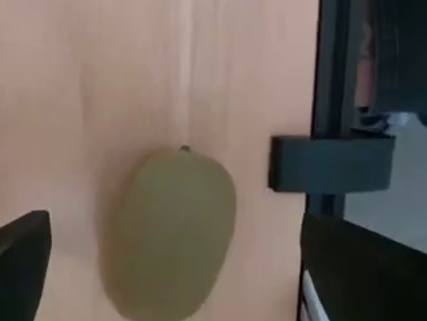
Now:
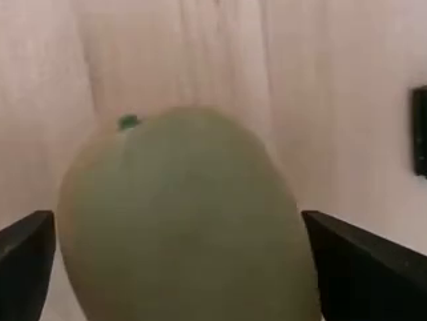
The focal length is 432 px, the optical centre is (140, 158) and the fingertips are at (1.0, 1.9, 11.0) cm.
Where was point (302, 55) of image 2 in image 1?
[211, 111]
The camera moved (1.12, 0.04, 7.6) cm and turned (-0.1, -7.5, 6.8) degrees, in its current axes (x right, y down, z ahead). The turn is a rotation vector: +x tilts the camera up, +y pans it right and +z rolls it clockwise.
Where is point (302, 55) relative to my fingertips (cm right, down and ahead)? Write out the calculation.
Match in image 1: (211, 111)
Lens distortion: small
Without the rotation = (211, 111) rotated by (0.1, 7.5, -6.8) degrees = (264, 97)
Disparity in y = 97 - 55 = 42 px
Pixels from centre = 97 - 158 = -61 px
Depth = (focal length × move down - pixels from centre × move ahead) / disparity = (432 × 0.04 - (-61) × 7.6) / 42 = (17.28 - (-463.6)) / 42 = 480.88 / 42 = 11.4 cm
Right of the camera = (x - centre x) × depth / focal length = (302 - 140) × 11.4 / 432 = 4.3 cm
Down from the camera = (y - centre y) × depth / focal length = (55 - 158) × 11.4 / 432 = -2.7 cm
Offset = (right, down, depth) - fingertips = (4.3, -2.7, 11.4) - (1.0, 1.9, 11.0) = (3.3, -4.6, 0.4) cm
Would the fingertips close on that exact spot? no
